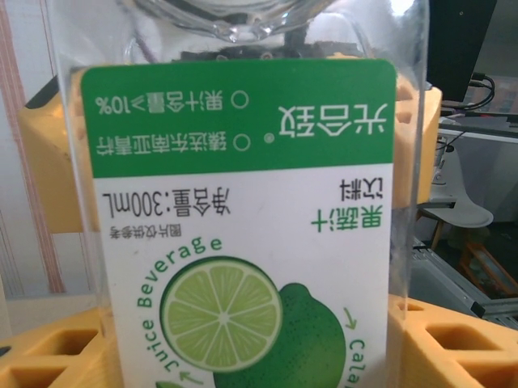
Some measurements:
Operator: Is the width of the lime-labelled bottle at [220, 306] too great for fingers that open to 5 centimeters?
Robot: no
Operator: In the image, does the lime label at [244, 171] appear up or down from the lime-labelled bottle at [220, 306]?
Robot: up
